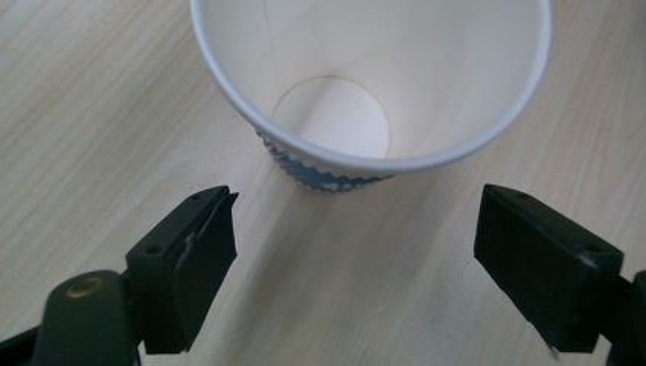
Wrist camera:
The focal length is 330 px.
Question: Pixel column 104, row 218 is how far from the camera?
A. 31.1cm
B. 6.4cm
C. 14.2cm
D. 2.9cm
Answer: C

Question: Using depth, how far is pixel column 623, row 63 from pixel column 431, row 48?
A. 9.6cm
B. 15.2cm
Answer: B

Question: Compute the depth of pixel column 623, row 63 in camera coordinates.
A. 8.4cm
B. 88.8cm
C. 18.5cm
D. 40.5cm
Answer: C

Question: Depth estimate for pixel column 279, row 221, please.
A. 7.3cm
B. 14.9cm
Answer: B

